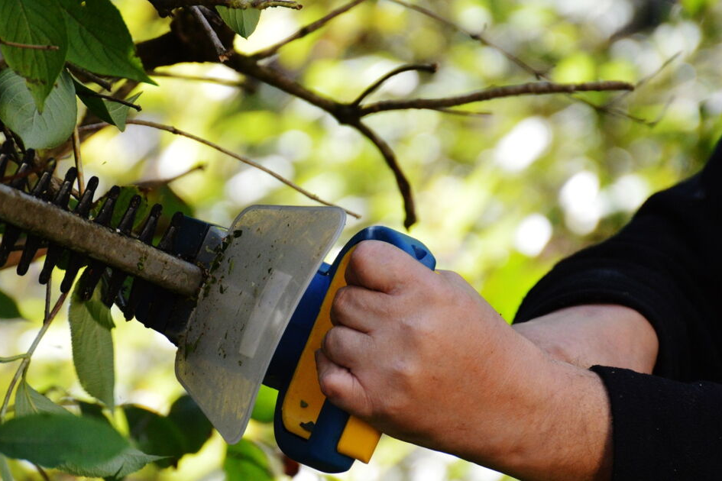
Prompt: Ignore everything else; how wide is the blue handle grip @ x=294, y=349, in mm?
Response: 57 mm

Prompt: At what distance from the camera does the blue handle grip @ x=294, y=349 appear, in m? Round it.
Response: 0.75 m

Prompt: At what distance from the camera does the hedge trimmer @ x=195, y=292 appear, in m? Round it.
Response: 0.73 m

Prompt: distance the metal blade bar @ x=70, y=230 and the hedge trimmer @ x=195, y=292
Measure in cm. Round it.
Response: 9 cm

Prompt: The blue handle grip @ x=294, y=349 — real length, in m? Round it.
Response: 0.14 m

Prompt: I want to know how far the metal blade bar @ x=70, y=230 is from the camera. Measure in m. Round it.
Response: 0.66 m

